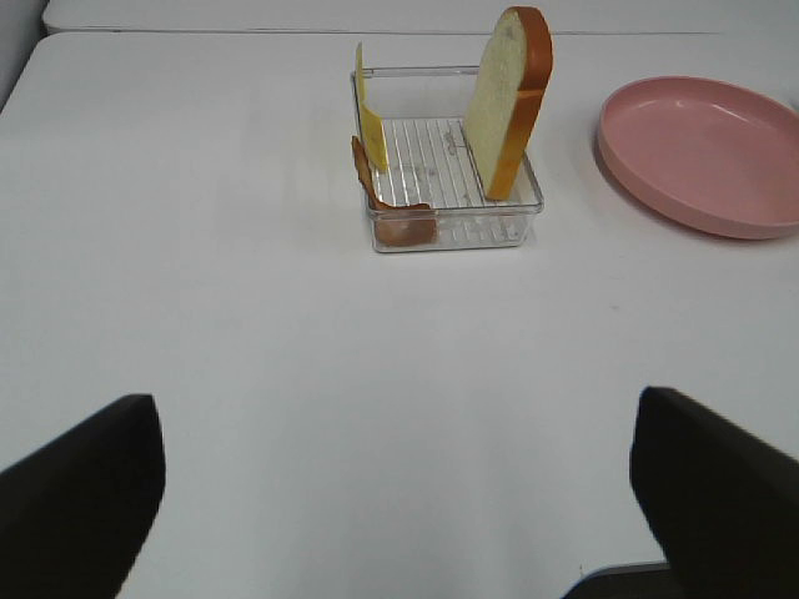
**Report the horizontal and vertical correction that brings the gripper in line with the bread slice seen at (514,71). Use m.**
0.093 m to the right; 0.049 m up.

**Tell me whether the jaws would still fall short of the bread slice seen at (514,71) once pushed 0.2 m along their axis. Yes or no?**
Yes.

